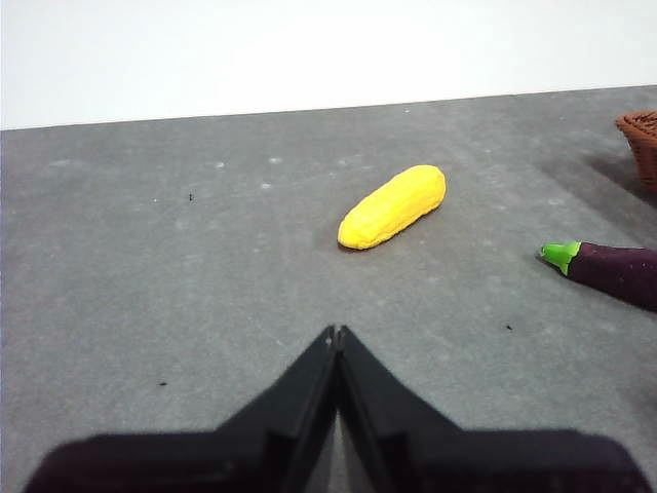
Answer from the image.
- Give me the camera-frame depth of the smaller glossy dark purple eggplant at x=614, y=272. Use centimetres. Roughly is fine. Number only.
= 32
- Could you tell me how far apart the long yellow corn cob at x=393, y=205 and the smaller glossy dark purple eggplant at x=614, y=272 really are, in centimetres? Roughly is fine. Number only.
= 16
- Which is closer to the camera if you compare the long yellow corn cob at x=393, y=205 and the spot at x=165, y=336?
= spot at x=165, y=336
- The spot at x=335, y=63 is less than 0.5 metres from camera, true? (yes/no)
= no
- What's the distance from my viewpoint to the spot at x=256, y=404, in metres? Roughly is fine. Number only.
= 0.09
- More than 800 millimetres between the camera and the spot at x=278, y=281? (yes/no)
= no
